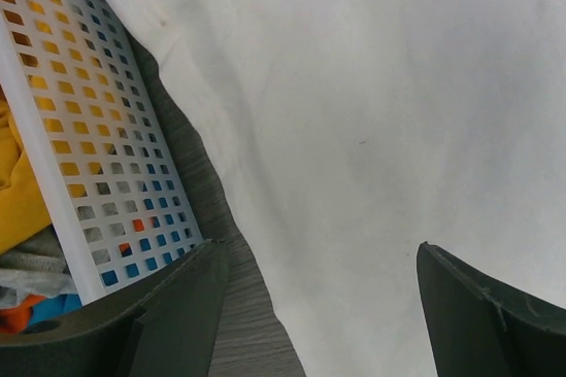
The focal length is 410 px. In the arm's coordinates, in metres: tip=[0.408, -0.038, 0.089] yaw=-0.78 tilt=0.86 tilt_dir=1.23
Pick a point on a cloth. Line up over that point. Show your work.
Cloth: at (384, 103)
Going straight down, the gripper lands at: (385, 222)
Gap right in the image ~ -0.001 m
Gap up in the image ~ 0.062 m
Image right, in the arm's axes = (cos(yaw), sin(yaw)) = (cos(-0.78), sin(-0.78)) = (0.711, -0.703)
Image up, in the arm's axes = (-sin(yaw), cos(yaw)) = (0.703, 0.711)
Move = gap right * image right + gap up * image up = -0.001 * (0.711, -0.703) + 0.062 * (0.703, 0.711) = (0.043, 0.045) m
Target = tip + move = (0.408, -0.038) + (0.043, 0.045) = (0.451, 0.007) m
Distance to move = sqrt(0.043**2 + 0.045**2) = 0.062 m
Lined up before moving (within 0.02 m)? 0.062 >= 0.02, so no
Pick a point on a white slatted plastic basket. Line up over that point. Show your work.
White slatted plastic basket: at (115, 200)
Going straight down, the gripper lands at: (385, 222)
Gap right in the image ~ -0.114 m
Gap up in the image ~ 0.014 m
Image right, in the arm's axes = (cos(yaw), sin(yaw)) = (cos(-0.78), sin(-0.78)) = (0.711, -0.703)
Image up, in the arm's axes = (-sin(yaw), cos(yaw)) = (0.703, 0.711)
Move = gap right * image right + gap up * image up = -0.114 * (0.711, -0.703) + 0.014 * (0.703, 0.711) = (-0.071, 0.090) m
Target = tip + move = (0.408, -0.038) + (-0.071, 0.090) = (0.337, 0.052) m
Distance to move = sqrt((-0.071)**2 + 0.090**2) = 0.115 m
Lined up before moving (within 0.02 m)? 0.115 >= 0.02, so no
